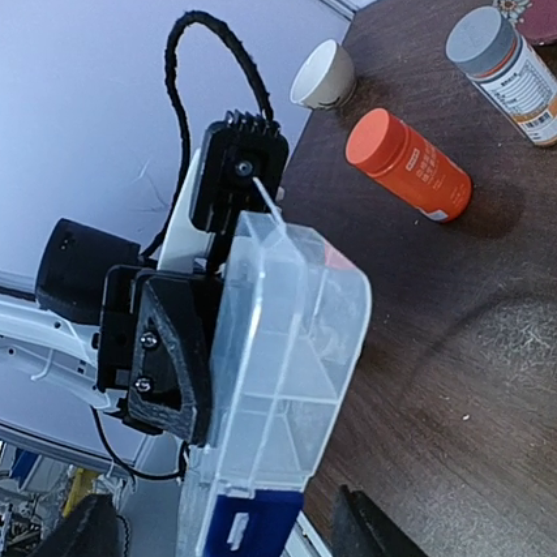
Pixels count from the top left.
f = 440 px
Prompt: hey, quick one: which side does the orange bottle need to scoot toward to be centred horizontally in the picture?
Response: left

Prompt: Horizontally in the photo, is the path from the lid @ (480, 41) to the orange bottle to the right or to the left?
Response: left

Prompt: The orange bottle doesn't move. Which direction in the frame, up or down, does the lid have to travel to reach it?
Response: down

